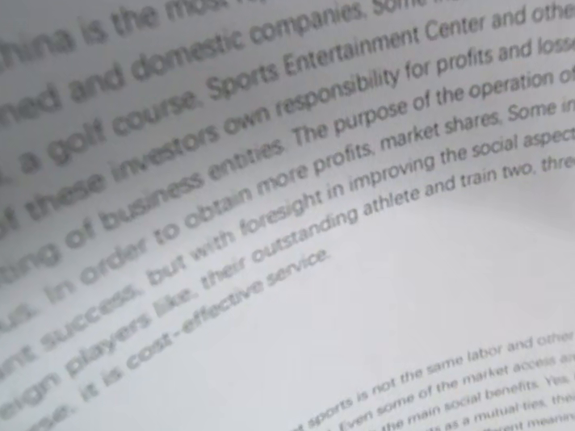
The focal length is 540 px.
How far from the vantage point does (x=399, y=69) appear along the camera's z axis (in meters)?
0.086

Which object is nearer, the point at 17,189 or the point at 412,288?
the point at 17,189

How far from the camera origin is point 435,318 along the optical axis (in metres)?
0.113

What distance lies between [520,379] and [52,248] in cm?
9.8

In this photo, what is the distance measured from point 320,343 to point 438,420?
4.1 cm

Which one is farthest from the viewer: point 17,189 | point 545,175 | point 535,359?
point 535,359

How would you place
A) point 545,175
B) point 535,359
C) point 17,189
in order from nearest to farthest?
point 17,189 < point 545,175 < point 535,359

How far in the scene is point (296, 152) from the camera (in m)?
0.088

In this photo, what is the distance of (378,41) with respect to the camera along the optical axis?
8.3cm

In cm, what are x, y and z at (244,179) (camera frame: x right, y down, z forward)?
(-0.5, -0.5, 8.7)

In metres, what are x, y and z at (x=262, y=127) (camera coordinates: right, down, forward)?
(-0.003, -0.012, 0.084)

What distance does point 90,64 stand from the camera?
74mm

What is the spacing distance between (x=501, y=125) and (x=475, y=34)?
0.055ft

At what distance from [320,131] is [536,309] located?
64 mm

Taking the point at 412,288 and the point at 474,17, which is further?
the point at 412,288

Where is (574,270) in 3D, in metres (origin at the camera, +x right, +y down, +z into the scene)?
(0.062, 0.012, 0.106)

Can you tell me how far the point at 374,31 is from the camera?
0.271 feet

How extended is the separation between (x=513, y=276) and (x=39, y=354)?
83 mm

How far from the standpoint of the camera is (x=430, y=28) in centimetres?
8.4

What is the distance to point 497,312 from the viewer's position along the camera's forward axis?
0.370 ft

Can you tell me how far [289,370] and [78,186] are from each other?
1.90 inches

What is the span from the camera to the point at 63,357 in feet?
0.283
